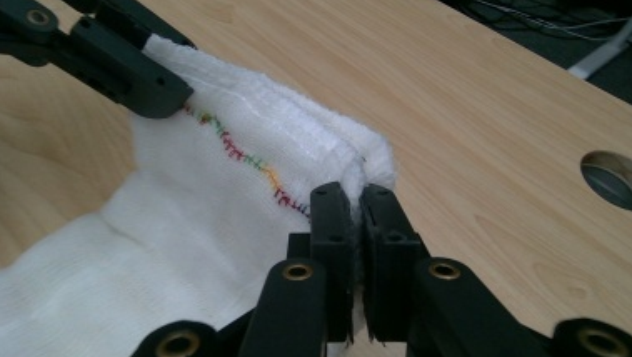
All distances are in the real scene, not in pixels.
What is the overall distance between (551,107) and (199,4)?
11.83 inches

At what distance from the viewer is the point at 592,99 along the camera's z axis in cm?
27.9

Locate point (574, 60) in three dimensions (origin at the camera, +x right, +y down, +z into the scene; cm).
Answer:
(102.8, -46.7, 143.2)

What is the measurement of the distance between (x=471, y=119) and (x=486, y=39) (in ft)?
0.355

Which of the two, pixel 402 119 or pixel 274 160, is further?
pixel 402 119

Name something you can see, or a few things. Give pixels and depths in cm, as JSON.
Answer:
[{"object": "cloth", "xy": [217, 204], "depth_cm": 14.9}]

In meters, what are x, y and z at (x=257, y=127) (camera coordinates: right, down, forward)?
(-0.018, -0.016, 0.112)

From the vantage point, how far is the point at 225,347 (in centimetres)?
6.0

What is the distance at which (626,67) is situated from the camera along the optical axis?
1.431m

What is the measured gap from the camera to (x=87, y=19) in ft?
0.377

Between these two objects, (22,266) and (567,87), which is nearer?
(22,266)

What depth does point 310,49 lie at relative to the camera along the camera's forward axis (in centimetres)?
29.3

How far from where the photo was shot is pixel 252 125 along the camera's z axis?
0.113 m

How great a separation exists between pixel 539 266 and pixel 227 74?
0.186 m

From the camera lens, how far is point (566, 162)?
0.238 m

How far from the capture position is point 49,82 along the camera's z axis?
0.251 m

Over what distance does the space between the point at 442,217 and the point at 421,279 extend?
15.0cm

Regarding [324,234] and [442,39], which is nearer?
[324,234]
